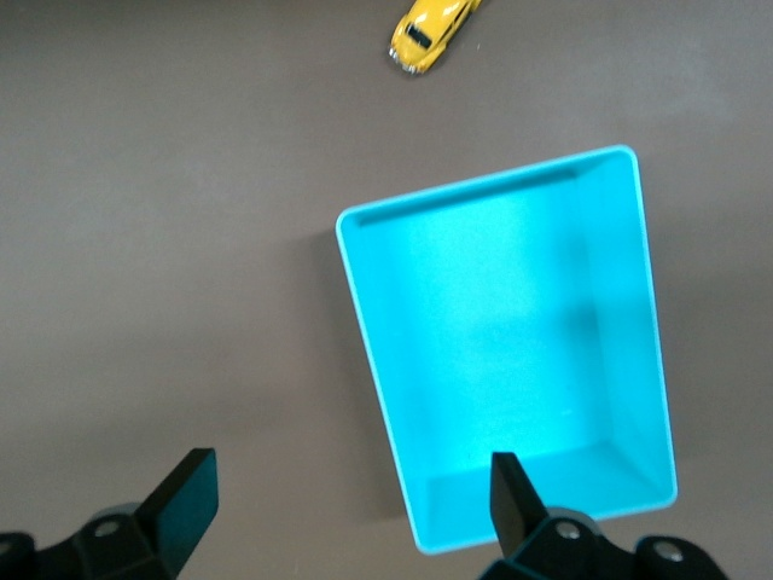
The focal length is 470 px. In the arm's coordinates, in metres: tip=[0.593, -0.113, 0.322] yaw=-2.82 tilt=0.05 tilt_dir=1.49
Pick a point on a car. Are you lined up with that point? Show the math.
Car: pixel (430, 30)
Spot straight below the gripper: (382, 297)
Offset right in the image ≈ 0.047 m
Offset up in the image ≈ 0.248 m
Image right, in the arm's axes = (cos(yaw), sin(yaw)) = (cos(-2.82), sin(-2.82)) = (-0.949, -0.316)
Image up, in the arm's axes = (-sin(yaw), cos(yaw)) = (0.316, -0.949)
Move = offset right × image right + offset up × image up = 0.047 × (-0.949, -0.316) + 0.248 × (0.316, -0.949) = (0.034, -0.250) m
Target = tip + move = (0.593, -0.113) + (0.034, -0.250) = (0.627, -0.363) m
Distance to move = √(0.034² + (-0.250)²) = 0.252 m
Lined up (within 0.02 m)? 0.252 ≥ 0.02, so no
